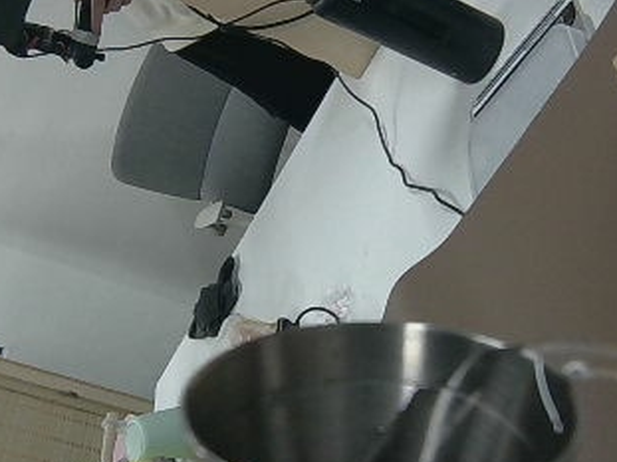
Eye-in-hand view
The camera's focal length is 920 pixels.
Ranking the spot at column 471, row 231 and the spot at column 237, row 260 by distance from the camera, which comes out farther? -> spot at column 237, row 260
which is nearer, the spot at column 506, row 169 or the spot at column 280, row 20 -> spot at column 506, row 169
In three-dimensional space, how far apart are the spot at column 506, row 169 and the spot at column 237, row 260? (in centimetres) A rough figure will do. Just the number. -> 90
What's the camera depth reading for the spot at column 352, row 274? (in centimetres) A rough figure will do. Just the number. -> 104
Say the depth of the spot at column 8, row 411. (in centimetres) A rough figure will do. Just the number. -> 209
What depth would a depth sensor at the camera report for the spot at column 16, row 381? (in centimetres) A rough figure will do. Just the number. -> 214
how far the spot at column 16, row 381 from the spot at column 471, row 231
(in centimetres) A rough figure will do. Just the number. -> 175
